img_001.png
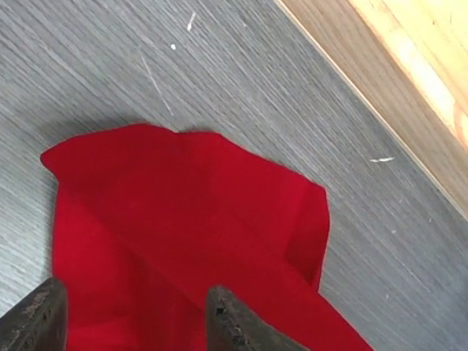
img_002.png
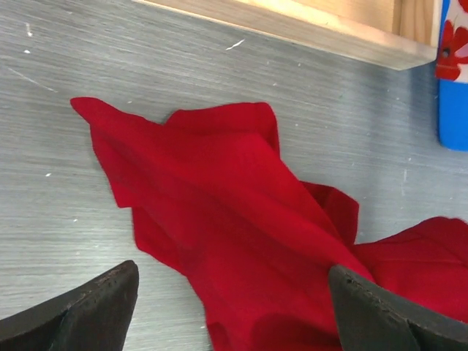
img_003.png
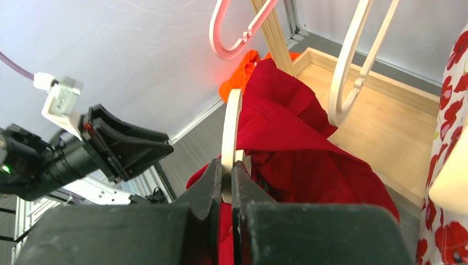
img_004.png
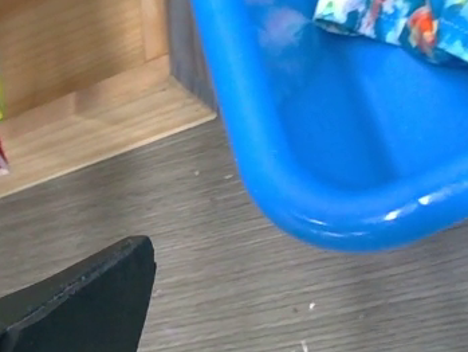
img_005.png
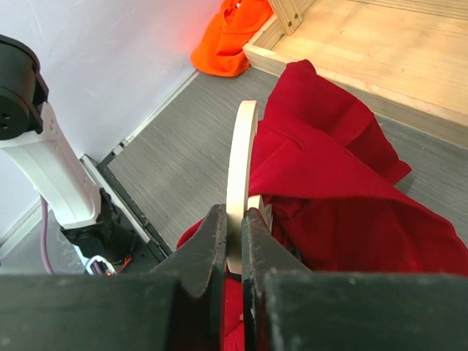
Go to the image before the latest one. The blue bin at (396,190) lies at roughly 16.0 cm from the camera.
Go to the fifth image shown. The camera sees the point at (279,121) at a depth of 26.3 cm.
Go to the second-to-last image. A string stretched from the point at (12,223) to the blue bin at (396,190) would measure 31.4 cm.
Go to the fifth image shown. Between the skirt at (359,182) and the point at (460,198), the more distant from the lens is the point at (460,198).
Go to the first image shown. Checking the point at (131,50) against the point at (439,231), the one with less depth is the point at (131,50).
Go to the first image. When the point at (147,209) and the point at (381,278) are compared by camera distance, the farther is the point at (381,278).
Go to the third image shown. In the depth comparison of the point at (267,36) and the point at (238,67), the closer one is the point at (267,36).
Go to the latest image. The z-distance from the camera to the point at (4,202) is 81.2 cm.
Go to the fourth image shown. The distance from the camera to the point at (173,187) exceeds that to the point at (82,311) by 24.2 cm.
